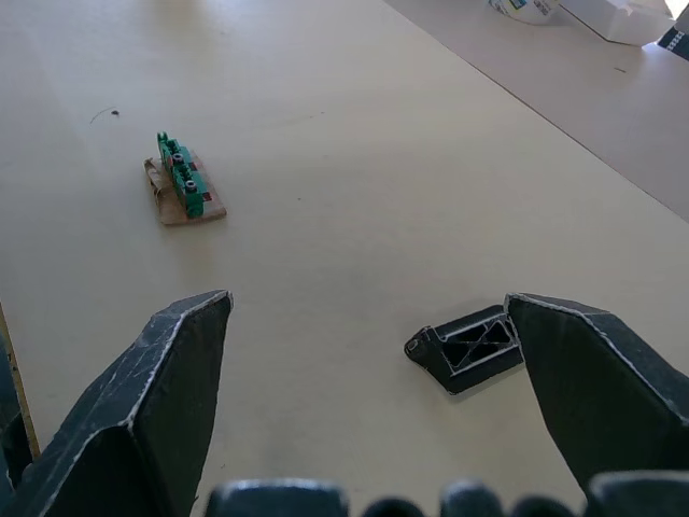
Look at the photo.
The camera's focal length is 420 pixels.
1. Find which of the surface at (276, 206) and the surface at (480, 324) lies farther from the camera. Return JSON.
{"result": "surface at (276, 206)"}
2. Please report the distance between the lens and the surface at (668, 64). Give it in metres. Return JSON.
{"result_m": 0.520}
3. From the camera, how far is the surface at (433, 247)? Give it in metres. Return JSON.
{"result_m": 0.223}
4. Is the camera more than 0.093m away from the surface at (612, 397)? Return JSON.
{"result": false}
